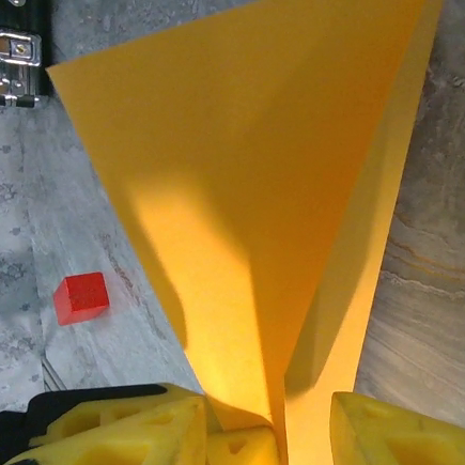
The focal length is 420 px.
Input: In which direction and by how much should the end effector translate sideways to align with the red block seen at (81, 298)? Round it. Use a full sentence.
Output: The horizontal offset in the image from the tool tip to the red block seen at (81, 298) is 6 in left.
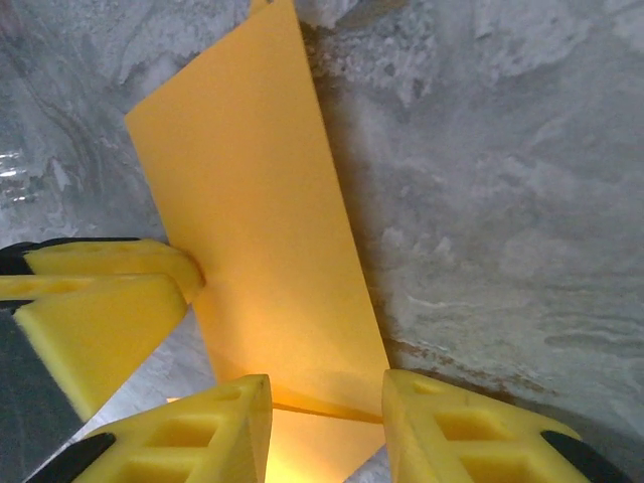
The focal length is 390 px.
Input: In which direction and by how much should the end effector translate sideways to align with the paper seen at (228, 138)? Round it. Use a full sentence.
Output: The horizontal offset in the image from the tool tip to the paper seen at (228, 138) is 1 in left.
